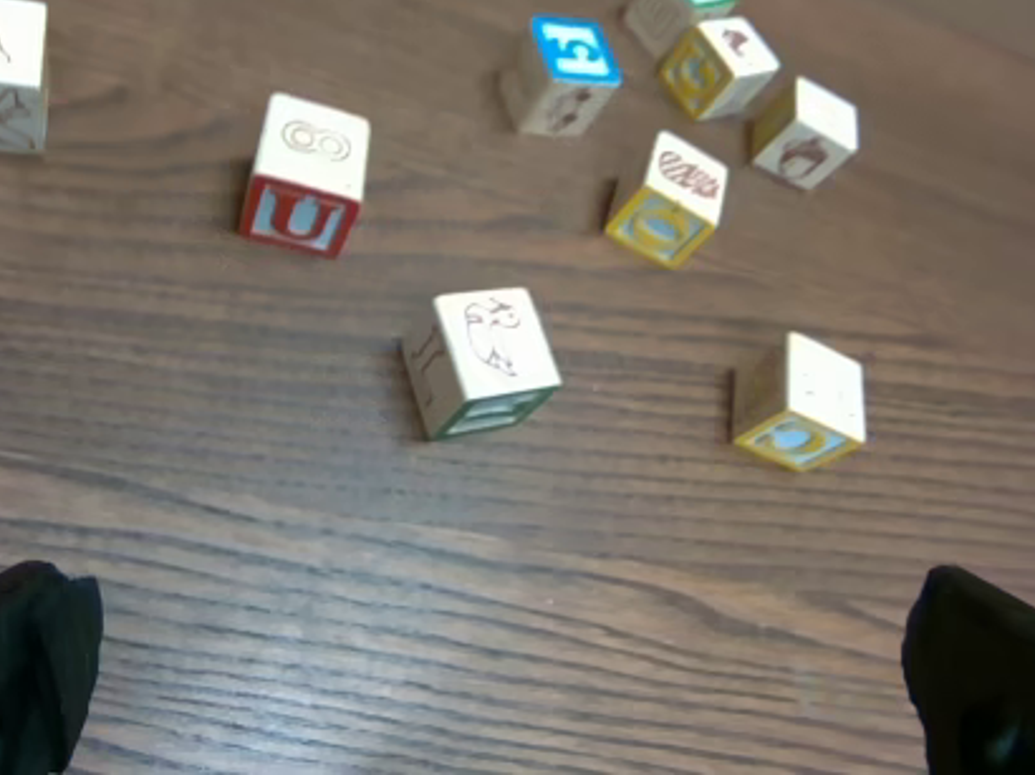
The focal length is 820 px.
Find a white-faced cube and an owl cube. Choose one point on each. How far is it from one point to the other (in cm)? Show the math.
White-faced cube: at (806, 130), depth ~ 33.3 cm
Owl cube: at (801, 395), depth ~ 25.1 cm
Offset across the image ~ 10.6 cm
Depth offset = 33.3 - 25.1 = 8.2 cm
Straight-line distance = sqrt(offset across the image**2 + depth offset**2) = sqrt(10.6**2 + 8.2**2) = 13.4 cm
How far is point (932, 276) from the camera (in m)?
0.36
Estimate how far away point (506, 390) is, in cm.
21.1
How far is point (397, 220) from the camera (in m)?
0.26
